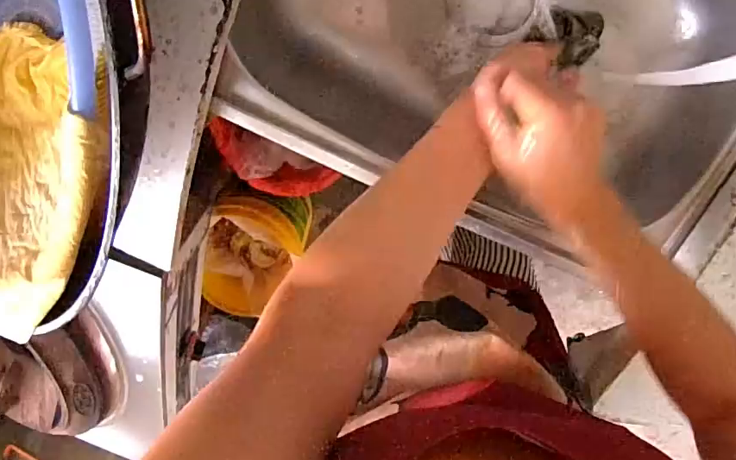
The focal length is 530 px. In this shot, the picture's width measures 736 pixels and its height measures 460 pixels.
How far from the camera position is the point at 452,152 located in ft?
1.380

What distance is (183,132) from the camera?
43.7 cm

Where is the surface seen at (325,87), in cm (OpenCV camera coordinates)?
(-5.2, -16.0, 58.9)

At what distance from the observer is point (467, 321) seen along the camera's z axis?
55.1 centimetres

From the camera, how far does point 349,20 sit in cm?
54.4

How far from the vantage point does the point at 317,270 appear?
0.347 m

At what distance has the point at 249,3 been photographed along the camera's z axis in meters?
0.536

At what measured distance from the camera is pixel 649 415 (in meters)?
0.522

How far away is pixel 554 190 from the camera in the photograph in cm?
39.5

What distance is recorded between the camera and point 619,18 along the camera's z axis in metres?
0.487
